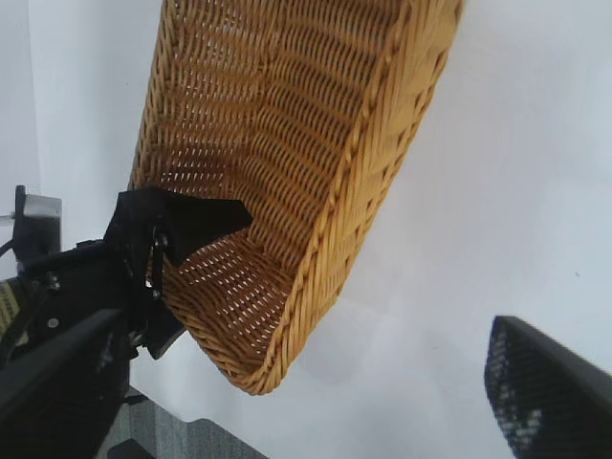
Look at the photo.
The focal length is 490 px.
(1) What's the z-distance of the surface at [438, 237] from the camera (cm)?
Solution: 28.3 cm
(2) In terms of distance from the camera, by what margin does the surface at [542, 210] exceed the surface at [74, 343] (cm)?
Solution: 14.8 cm
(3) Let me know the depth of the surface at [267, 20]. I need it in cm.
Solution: 33.8 cm
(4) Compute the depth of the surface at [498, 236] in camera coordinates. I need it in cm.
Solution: 26.0 cm
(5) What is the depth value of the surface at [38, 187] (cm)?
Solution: 66.6 cm
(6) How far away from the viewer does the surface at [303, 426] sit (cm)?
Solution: 39.0 cm
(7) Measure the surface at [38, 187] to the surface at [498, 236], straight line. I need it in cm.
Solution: 62.6 cm
